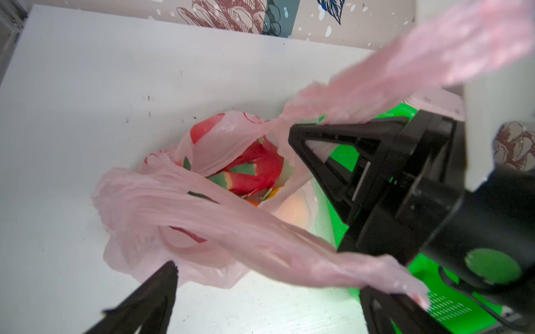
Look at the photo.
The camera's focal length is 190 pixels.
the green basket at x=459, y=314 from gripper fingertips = 42.4 centimeters
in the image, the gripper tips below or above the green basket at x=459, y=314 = above
